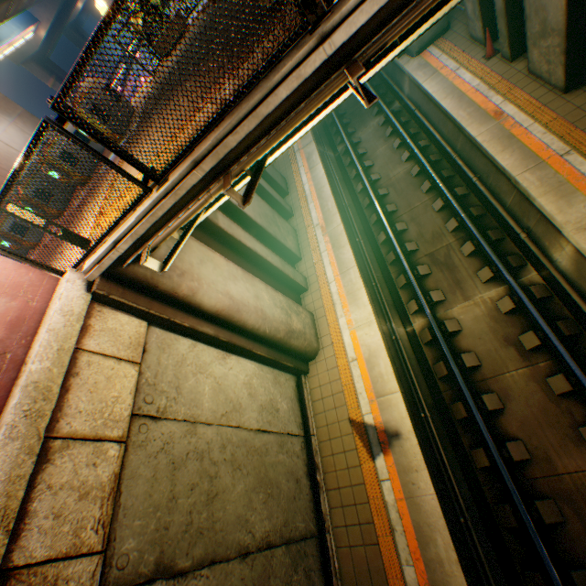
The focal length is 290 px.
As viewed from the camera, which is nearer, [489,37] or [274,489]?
[274,489]

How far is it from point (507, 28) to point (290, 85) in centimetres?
940

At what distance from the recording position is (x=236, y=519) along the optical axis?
509 centimetres

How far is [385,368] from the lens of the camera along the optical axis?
7.34m

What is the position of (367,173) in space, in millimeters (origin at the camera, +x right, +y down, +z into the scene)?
(3178, -5088, 12477)

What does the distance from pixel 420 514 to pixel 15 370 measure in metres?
7.20

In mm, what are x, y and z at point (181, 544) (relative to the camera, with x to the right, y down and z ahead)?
(-1612, 3642, 4246)

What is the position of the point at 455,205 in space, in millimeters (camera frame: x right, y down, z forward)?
(4949, -2663, 8922)

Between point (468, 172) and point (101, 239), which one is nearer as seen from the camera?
point (101, 239)

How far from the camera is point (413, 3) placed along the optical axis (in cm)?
269

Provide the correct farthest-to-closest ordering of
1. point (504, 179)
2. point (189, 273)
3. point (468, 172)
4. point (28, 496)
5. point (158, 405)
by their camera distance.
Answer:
point (468, 172) > point (504, 179) > point (189, 273) > point (158, 405) > point (28, 496)

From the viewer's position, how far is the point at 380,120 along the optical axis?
13234 millimetres

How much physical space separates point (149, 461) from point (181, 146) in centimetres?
444

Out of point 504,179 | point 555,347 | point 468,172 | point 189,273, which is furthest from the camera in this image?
point 468,172

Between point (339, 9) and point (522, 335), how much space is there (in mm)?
7383

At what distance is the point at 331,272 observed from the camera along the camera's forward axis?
9.73 m

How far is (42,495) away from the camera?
333 cm

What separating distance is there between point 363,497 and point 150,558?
4395mm

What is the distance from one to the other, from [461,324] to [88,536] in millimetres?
8408

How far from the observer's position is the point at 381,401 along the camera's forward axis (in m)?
7.06

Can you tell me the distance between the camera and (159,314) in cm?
538

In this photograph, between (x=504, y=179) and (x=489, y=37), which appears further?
(x=489, y=37)

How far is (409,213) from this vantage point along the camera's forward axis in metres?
10.3
